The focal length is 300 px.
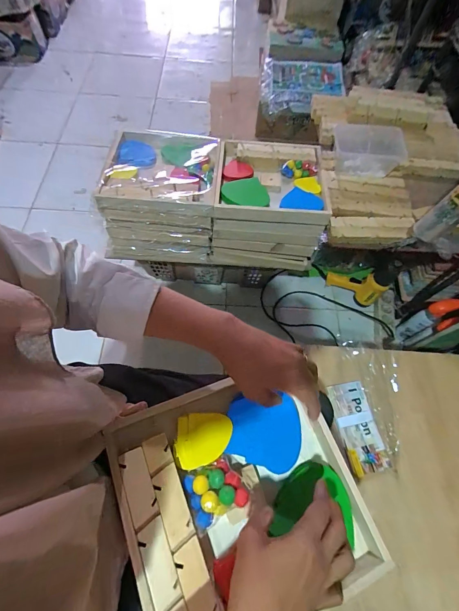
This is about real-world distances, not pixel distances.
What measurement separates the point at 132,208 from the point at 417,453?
805mm

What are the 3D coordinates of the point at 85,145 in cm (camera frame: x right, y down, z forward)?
(-69.2, -77.0, 143.0)

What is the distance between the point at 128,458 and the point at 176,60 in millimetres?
2285

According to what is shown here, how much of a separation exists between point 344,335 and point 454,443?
0.459 m

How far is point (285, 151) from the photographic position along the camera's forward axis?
0.811 metres

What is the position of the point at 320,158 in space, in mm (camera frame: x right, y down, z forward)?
(246, -397, 805)

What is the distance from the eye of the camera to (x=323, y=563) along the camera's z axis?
263 mm

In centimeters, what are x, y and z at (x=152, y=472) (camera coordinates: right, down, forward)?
(-9.0, 19.6, 35.0)

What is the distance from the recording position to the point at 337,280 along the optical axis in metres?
1.112

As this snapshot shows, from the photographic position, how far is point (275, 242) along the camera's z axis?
782 millimetres

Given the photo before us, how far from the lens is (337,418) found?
1.996 feet

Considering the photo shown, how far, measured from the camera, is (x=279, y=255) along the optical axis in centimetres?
83.1

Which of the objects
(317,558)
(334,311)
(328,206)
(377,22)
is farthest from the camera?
(377,22)

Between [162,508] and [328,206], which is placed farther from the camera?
[328,206]

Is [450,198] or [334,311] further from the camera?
[334,311]

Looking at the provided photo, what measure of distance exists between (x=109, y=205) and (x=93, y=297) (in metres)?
0.464

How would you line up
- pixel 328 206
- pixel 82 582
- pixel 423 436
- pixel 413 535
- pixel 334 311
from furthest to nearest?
pixel 334 311 > pixel 328 206 > pixel 423 436 > pixel 413 535 > pixel 82 582

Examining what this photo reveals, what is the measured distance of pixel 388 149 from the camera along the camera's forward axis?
0.749 meters

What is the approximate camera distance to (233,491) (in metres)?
0.351

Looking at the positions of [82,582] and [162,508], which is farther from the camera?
[162,508]

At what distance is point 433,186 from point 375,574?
2.940 ft

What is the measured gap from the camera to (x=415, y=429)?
2.036 feet

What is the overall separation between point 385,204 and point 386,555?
28.08 inches
